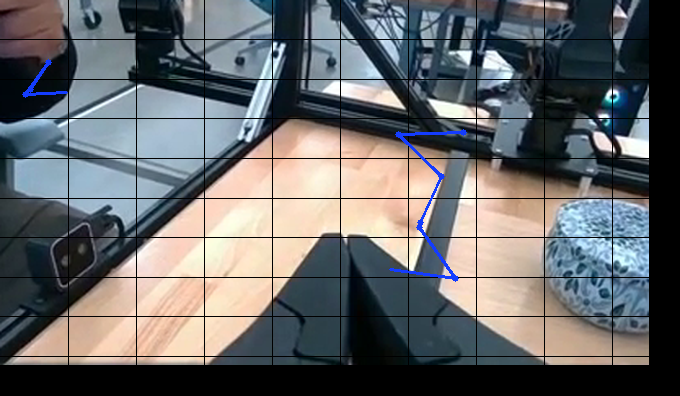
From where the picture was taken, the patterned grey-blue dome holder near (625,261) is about two hundred nineteen millimetres away.
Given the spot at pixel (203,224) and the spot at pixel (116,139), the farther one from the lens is the spot at pixel (116,139).
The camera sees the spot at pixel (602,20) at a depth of five hundred seventy-five millimetres.
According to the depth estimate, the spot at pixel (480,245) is two hundred eighty-three millimetres from the camera.
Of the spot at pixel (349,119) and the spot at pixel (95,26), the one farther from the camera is the spot at pixel (95,26).
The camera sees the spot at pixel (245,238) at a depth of five hundred sixteen millimetres.
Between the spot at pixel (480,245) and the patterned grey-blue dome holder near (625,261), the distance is seventy-five millimetres.
